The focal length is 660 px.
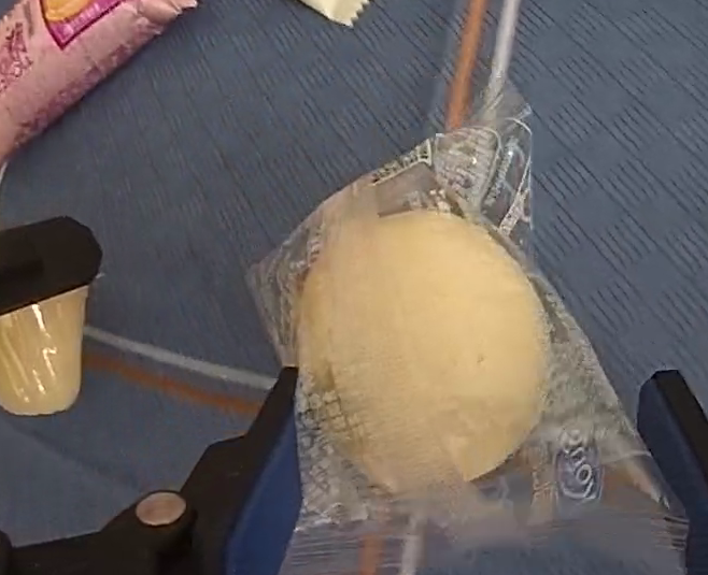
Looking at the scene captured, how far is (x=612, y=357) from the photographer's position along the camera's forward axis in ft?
0.459

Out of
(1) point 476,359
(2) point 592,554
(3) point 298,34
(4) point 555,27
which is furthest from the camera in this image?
(3) point 298,34

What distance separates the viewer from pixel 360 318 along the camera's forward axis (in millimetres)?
113

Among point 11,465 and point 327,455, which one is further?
point 11,465

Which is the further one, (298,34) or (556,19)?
(298,34)

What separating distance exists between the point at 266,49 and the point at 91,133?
7.7 cm

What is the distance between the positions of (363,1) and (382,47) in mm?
21

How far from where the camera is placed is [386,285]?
113 mm

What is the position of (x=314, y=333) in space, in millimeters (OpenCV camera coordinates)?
(-7, 8, 116)

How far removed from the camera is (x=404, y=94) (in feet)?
0.585

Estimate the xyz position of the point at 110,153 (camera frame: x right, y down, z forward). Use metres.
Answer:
(-0.088, -0.045, 0.222)

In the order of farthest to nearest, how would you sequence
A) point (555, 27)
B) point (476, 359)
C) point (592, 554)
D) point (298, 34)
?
point (298, 34) > point (555, 27) > point (592, 554) > point (476, 359)

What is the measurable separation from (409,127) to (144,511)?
126 mm

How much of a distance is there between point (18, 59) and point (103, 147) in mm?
48

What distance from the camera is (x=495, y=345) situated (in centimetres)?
10.8

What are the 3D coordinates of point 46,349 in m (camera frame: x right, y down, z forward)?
(-0.083, 0.018, 0.164)

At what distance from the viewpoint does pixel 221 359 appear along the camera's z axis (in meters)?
0.182

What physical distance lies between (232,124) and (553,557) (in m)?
0.153

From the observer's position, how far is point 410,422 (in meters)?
0.106

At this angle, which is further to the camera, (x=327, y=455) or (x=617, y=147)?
(x=617, y=147)

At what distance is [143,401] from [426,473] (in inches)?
4.49

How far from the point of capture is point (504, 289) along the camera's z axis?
0.377ft

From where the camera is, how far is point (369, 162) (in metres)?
0.177
